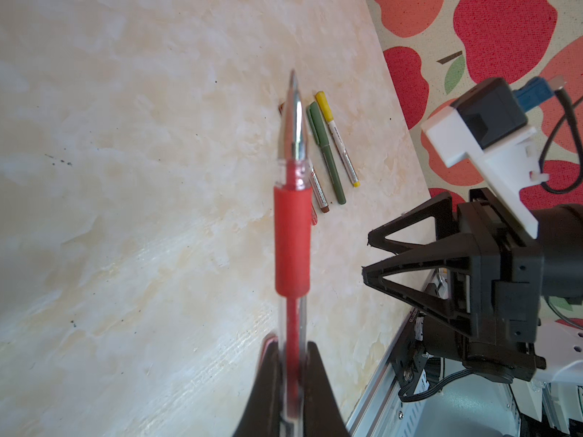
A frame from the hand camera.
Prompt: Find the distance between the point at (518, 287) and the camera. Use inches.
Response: Approx. 5.7 inches

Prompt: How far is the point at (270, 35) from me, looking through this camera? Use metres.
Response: Approx. 0.316 metres

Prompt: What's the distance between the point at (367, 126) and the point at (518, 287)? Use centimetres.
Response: Approx. 35.2 centimetres

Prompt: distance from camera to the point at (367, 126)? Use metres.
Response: Approx. 0.439 metres

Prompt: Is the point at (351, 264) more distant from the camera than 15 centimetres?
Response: Yes

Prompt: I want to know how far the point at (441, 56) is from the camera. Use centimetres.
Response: Approx. 52.0 centimetres

